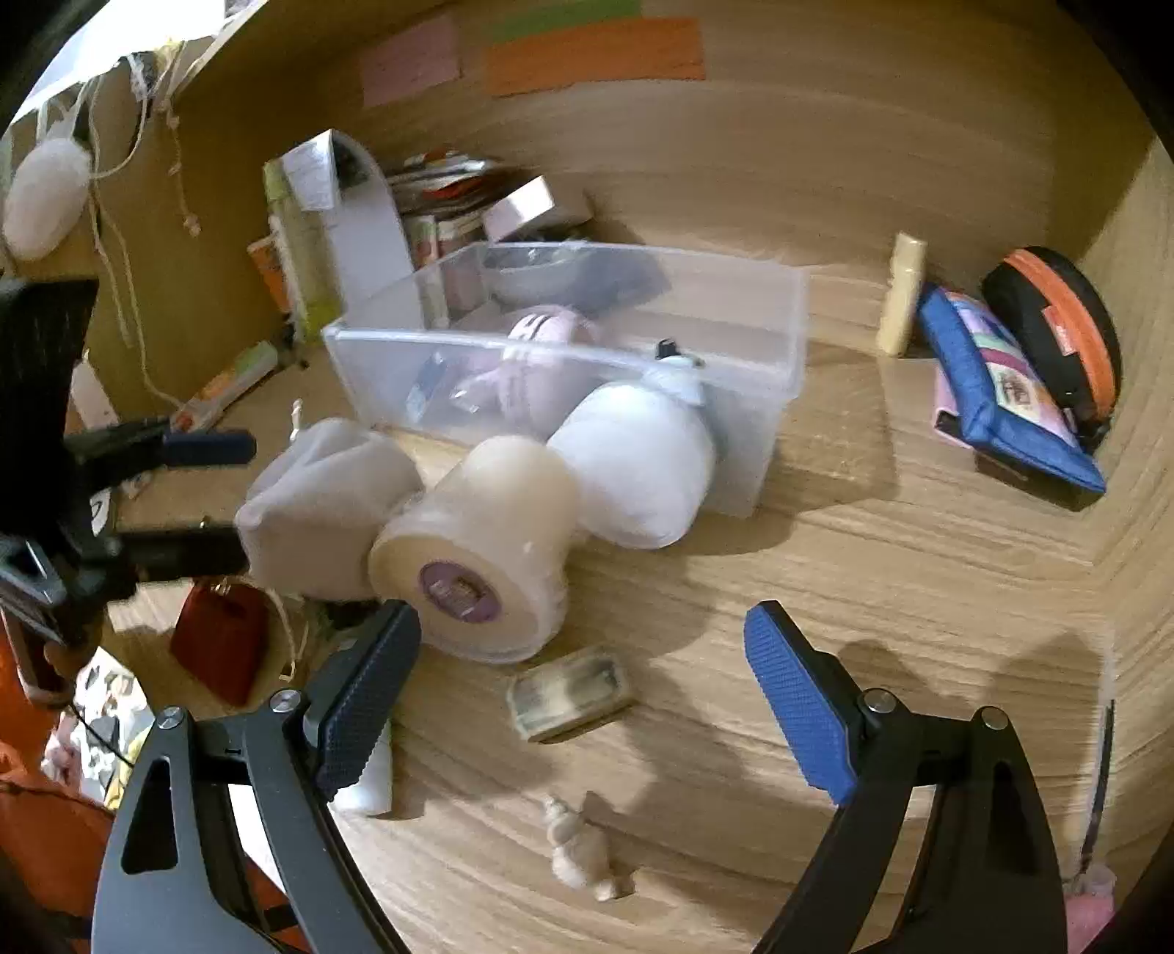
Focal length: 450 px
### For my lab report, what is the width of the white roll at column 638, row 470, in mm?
62 mm

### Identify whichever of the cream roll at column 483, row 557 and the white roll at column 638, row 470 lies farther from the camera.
the white roll

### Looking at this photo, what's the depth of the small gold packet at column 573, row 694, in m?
0.140 m

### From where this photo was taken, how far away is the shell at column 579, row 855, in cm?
9.8 cm

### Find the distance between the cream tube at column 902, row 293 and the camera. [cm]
25.5 cm

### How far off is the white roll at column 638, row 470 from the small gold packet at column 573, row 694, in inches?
3.2 in

